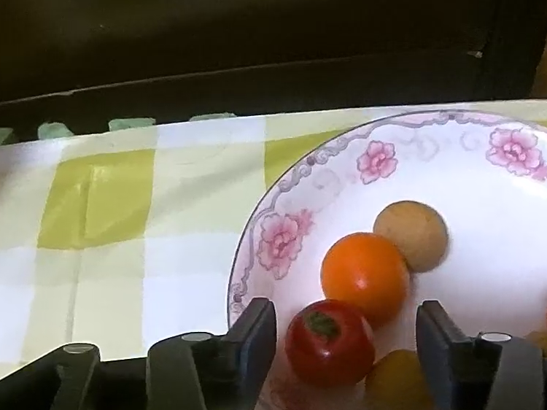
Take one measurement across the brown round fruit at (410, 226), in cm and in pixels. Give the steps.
Actual size ≈ 3.1 cm
Edges: (389, 205), (443, 261)
Size in the image = √((443 − 389)² + (261 − 205)²) = 78 px
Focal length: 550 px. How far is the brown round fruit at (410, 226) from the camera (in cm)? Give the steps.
Distance from the camera = focal length × actual size ÷ size in the image = 550 × 3.1 ÷ 78 = 21.9 cm
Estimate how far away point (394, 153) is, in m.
0.241
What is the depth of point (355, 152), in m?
0.234
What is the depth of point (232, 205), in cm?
24.5
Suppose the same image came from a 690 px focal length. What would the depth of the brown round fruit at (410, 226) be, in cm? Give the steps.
Distance from the camera = focal length × actual size ÷ size in the image = 690 × 3.1 ÷ 78 = 27.4 cm
